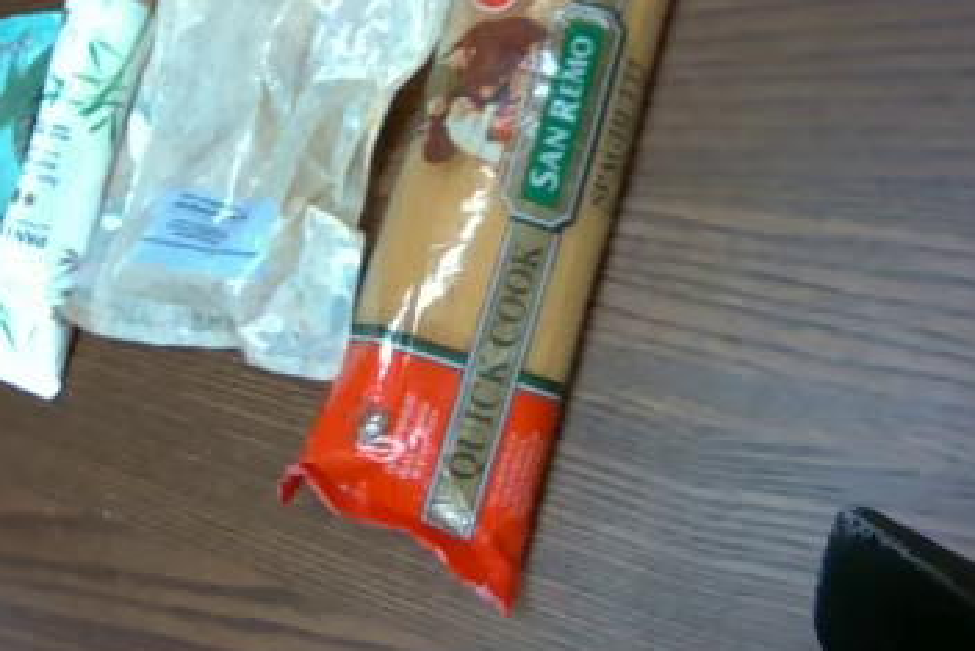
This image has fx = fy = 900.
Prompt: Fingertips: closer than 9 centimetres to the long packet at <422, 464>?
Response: no

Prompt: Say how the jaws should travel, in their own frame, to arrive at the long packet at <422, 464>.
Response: right: 1.2 centimetres, then down: 11.7 centimetres, then forward: 15.7 centimetres

